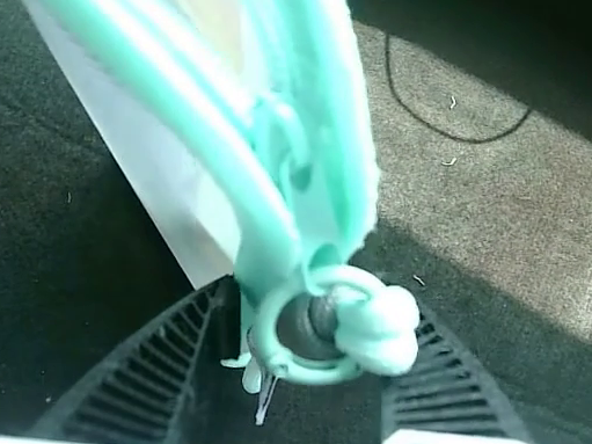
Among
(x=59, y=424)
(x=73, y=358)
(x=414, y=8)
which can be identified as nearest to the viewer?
(x=59, y=424)

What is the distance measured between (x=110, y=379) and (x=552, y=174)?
0.929ft

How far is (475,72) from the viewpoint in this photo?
1.056 feet

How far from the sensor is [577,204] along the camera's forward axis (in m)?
0.30

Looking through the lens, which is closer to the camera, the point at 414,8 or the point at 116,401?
the point at 116,401

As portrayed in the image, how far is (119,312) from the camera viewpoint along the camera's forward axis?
0.24 meters

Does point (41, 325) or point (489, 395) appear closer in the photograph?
point (489, 395)

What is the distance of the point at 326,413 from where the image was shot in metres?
0.25

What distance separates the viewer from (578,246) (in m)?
0.30

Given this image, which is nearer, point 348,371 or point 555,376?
point 348,371

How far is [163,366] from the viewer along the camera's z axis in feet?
0.33

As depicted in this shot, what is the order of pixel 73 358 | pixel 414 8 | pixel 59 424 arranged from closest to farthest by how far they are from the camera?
pixel 59 424
pixel 73 358
pixel 414 8

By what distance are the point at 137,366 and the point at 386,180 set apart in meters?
0.21

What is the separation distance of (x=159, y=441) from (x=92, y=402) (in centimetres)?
1.5

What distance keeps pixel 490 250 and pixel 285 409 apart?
13.6 cm

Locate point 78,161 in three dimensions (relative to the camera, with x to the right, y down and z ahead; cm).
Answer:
(-10.8, -3.0, 25.5)

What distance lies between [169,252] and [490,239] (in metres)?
0.17

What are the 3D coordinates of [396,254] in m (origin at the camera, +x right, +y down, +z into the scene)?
(0.053, 0.017, 0.280)

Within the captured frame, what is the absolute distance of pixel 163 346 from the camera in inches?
4.18

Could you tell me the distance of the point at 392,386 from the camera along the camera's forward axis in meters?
0.10

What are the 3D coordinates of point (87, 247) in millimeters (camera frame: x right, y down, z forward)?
(-99, 12, 246)

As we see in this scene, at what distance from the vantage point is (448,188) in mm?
295

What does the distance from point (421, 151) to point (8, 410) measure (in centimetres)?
24.2
